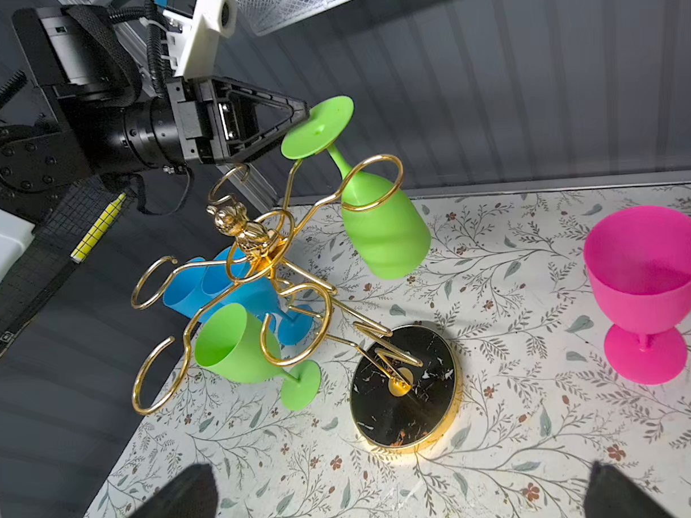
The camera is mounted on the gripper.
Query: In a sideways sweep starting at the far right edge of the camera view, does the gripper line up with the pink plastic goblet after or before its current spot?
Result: before
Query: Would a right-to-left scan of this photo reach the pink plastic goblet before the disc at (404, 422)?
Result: yes
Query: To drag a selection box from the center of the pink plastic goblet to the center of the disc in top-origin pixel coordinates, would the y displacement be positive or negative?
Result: positive
